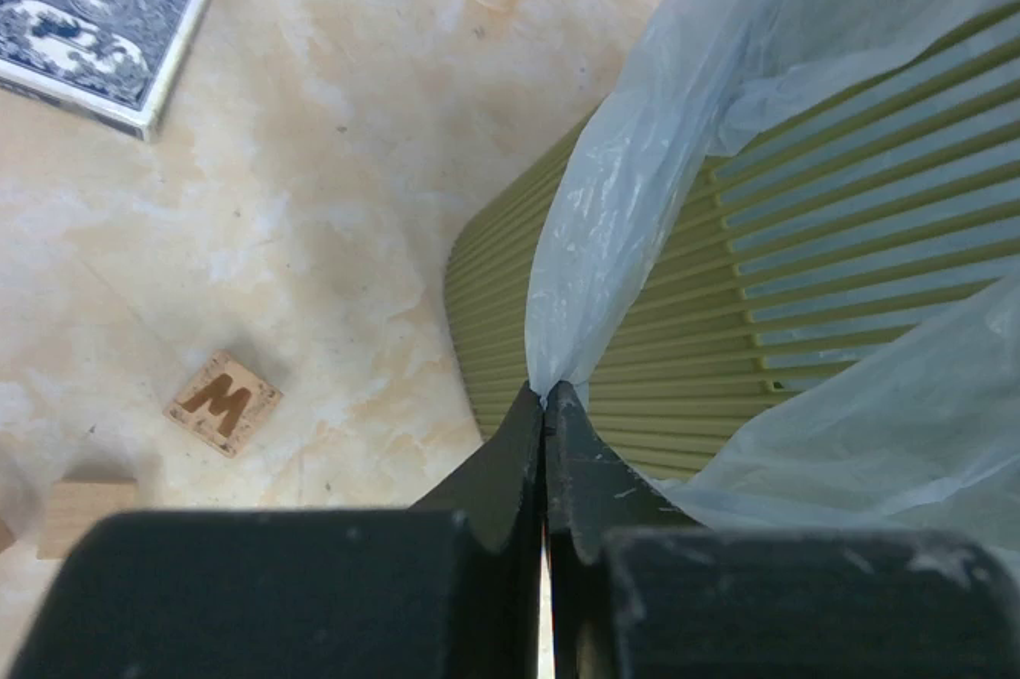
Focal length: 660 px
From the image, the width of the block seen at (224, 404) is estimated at 2.9 centimetres.
